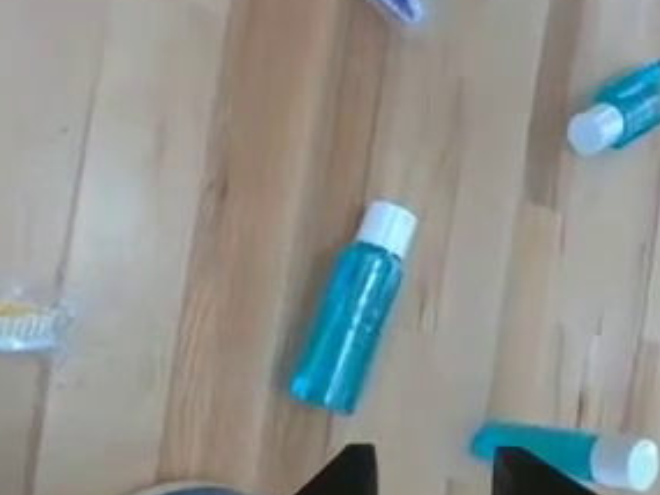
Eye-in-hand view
What's the biggest dimension of the blue bottle @ column 330, row 378, in centimetres?
Answer:
It's 9.1 centimeters long.
Set the gripper width for the blue bottle @ column 330, row 378: how wide is it, in centimetres?
Answer:
Approximately 2.6 centimeters.
I'd like the distance from the camera to the blue bottle @ column 330, row 378. In centimetres, please.
Answer:
Looks like 30.8 centimeters.
